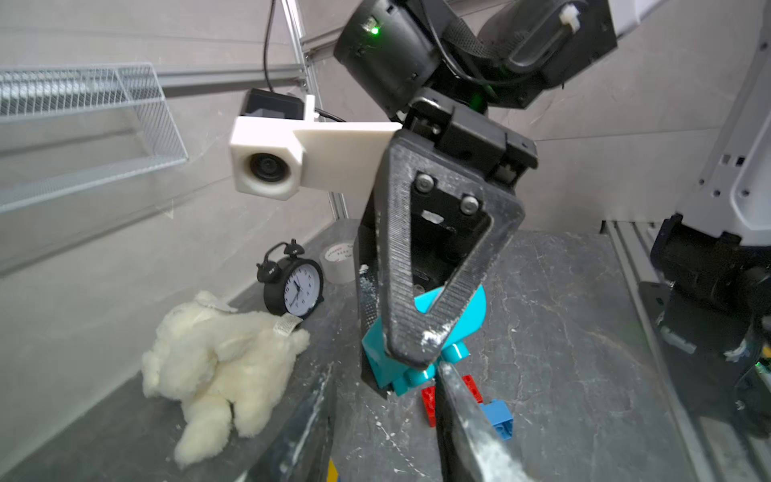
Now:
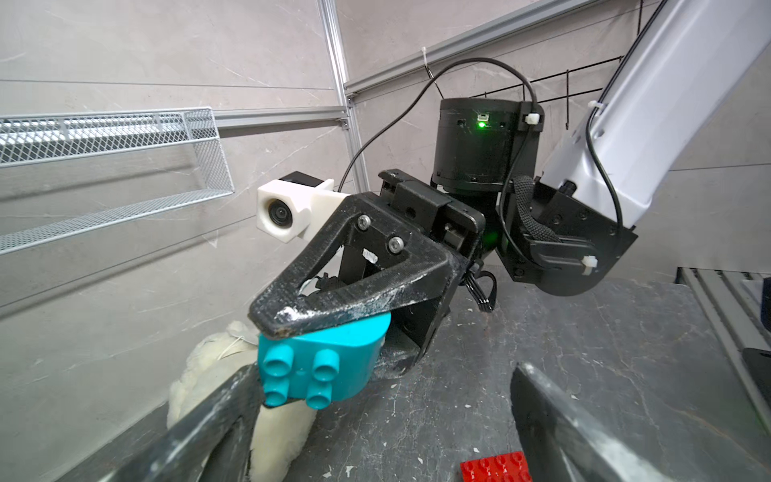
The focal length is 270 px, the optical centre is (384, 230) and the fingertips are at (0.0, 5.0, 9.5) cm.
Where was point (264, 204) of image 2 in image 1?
[243, 161]
